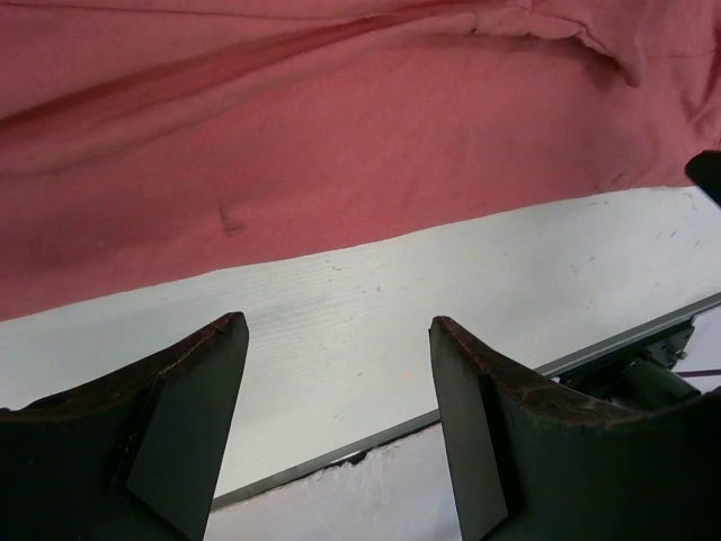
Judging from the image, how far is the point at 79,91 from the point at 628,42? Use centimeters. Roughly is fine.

That's roughly 24 cm.

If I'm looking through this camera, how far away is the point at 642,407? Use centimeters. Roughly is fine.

It's about 43 cm away.

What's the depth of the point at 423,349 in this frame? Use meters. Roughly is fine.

0.31 m from the camera.

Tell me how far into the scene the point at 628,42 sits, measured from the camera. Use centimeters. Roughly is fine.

The camera is 22 cm from the point at 628,42.

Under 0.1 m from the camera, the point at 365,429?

no

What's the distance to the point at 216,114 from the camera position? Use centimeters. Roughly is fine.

About 17 cm.

